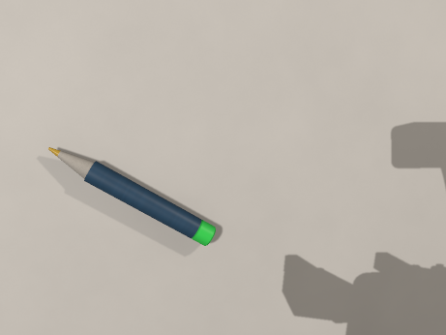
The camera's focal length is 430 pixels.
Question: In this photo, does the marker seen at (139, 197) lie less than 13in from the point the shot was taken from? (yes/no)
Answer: yes

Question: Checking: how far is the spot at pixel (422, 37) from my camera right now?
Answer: Roughly 27.2cm.

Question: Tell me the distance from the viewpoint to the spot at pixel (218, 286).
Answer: It's about 27.6cm away.

